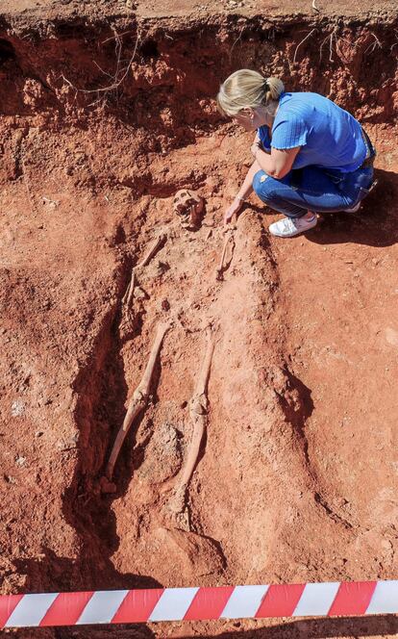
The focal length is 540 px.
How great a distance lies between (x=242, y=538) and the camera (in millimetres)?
3355

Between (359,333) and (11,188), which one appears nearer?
(359,333)

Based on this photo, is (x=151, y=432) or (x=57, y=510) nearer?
(x=57, y=510)

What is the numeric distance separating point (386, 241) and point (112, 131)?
8.56 ft

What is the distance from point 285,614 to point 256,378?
4.94 feet

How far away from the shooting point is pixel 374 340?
4.02 m

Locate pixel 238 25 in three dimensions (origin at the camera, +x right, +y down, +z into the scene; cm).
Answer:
(33, -241, 440)

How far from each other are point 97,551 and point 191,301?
2013 millimetres

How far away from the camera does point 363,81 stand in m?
4.72

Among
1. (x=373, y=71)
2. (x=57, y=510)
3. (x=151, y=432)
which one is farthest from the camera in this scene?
(x=373, y=71)

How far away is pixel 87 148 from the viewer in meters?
4.89

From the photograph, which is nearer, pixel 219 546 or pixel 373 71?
pixel 219 546

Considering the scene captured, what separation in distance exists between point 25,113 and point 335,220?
2923 mm

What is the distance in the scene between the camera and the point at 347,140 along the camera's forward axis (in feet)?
12.2

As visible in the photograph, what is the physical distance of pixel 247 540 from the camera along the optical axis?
3332mm

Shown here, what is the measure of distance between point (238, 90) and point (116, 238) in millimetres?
1834

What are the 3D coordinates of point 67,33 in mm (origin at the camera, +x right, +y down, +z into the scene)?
(-1085, -2365, 4430)

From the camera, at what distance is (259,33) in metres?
4.47

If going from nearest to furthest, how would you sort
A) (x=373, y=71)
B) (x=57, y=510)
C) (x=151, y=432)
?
(x=57, y=510) < (x=151, y=432) < (x=373, y=71)

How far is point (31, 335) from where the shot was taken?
388cm

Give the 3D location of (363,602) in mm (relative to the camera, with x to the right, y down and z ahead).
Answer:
(797, 1368, 2588)

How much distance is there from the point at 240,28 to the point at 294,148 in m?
1.63

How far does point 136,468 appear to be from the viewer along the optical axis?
3.69 m
